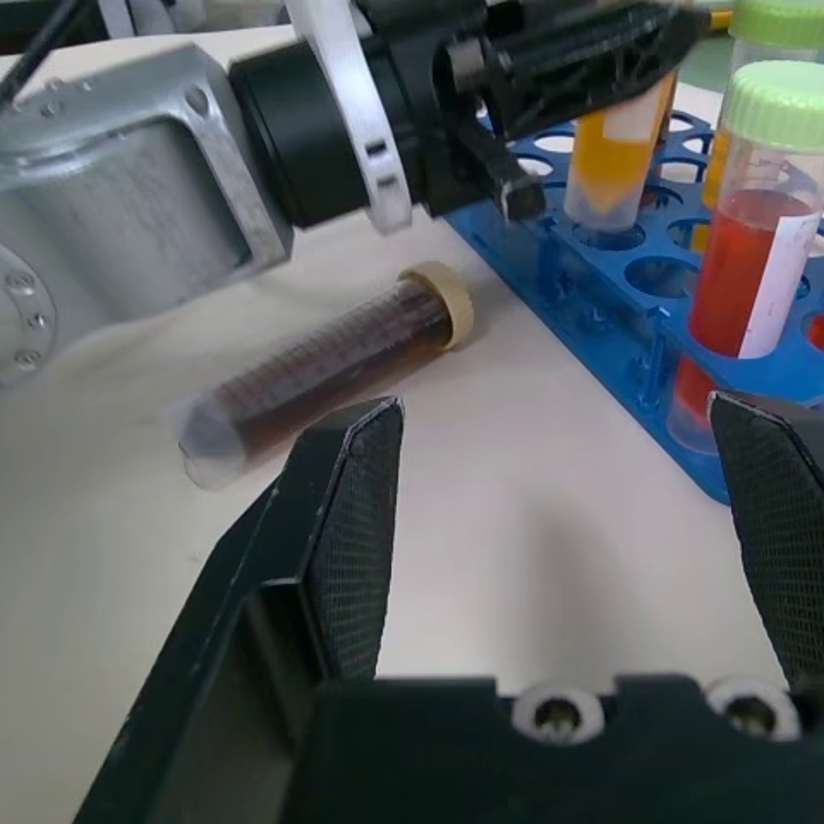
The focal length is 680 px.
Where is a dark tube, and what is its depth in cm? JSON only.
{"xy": [323, 368], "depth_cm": 22.9}
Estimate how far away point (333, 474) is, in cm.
7.4
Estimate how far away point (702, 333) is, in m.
0.20
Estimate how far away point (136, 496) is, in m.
0.21
